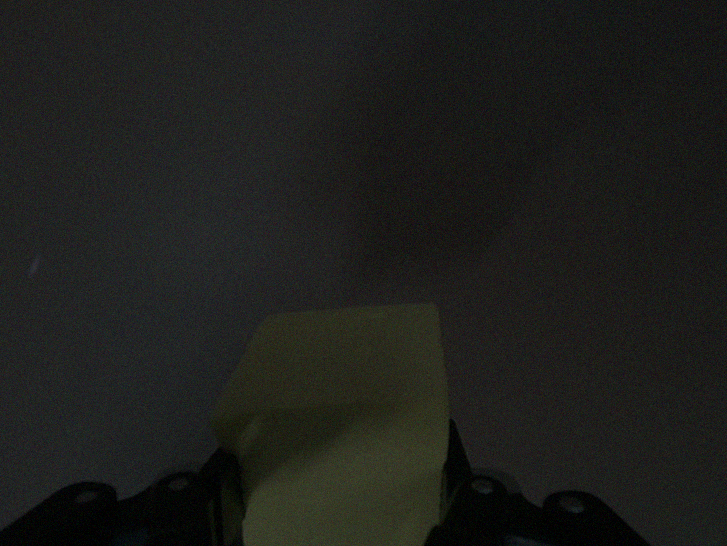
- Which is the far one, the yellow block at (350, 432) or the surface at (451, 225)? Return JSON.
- {"estimate": "surface at (451, 225)"}
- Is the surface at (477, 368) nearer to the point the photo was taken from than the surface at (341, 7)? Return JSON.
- {"estimate": false}
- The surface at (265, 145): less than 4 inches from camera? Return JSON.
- {"estimate": false}
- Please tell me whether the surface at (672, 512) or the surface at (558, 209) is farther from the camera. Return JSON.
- {"estimate": "surface at (672, 512)"}
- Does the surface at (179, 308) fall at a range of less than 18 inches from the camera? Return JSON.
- {"estimate": true}
